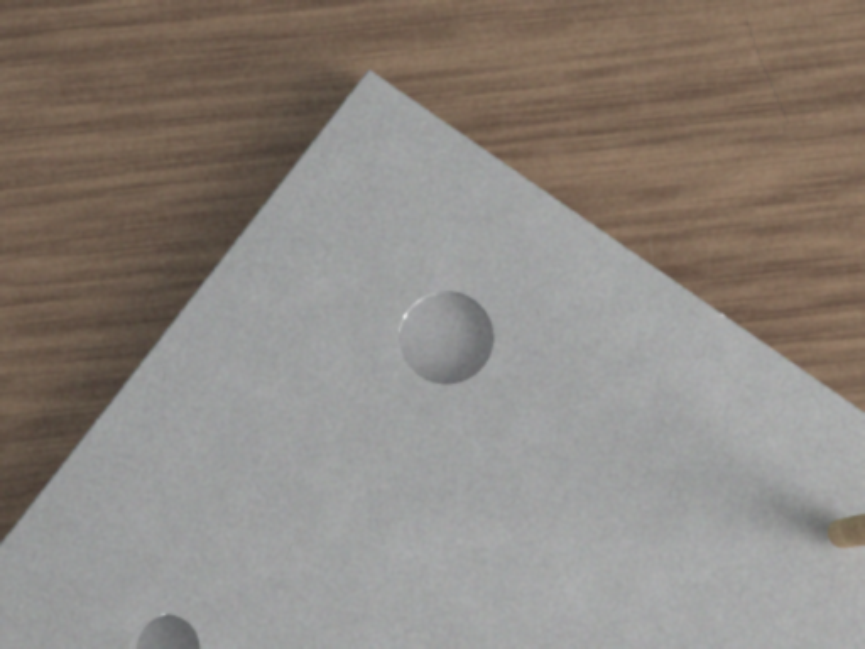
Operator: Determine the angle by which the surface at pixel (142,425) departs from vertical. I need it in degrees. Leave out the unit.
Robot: 90
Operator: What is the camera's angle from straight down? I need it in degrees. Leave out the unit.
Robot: 11
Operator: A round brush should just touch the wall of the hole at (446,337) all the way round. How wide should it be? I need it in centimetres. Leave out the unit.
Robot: 2
